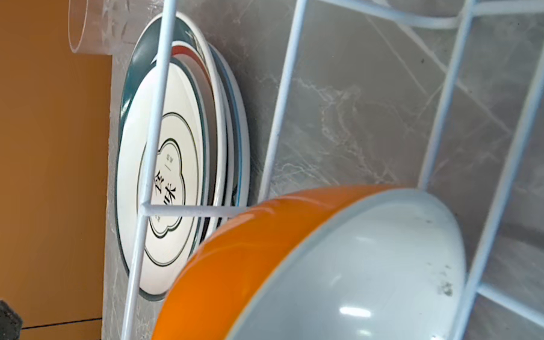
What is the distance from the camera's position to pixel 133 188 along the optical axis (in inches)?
14.63

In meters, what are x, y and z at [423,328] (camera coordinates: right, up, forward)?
(0.051, -0.053, 0.161)

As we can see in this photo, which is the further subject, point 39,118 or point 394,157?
point 39,118

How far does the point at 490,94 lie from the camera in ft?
0.58

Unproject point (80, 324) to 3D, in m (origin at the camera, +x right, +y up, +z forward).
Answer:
(-0.311, -0.236, 0.601)

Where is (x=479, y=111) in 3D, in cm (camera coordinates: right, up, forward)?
(7.5, 2.1, 17.8)

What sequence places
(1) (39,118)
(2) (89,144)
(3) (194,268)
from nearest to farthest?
1. (3) (194,268)
2. (1) (39,118)
3. (2) (89,144)

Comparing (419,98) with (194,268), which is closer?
(194,268)

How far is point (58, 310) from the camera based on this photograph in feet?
1.89

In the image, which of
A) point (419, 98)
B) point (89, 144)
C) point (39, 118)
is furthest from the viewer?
point (89, 144)

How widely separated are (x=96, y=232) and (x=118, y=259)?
0.13m

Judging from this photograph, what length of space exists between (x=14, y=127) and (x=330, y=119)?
0.49 meters

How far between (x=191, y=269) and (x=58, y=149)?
1.819 ft

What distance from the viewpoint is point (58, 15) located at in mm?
551

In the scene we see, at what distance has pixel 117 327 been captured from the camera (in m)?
0.50

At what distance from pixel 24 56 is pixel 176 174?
1.273 feet

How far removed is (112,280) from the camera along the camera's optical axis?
523 mm

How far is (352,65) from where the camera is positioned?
224mm

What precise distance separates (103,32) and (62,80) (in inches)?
10.48

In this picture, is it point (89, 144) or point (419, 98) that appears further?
point (89, 144)

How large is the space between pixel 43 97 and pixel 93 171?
0.428ft

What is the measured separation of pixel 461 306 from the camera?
15.8 centimetres

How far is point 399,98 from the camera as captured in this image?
0.20 m
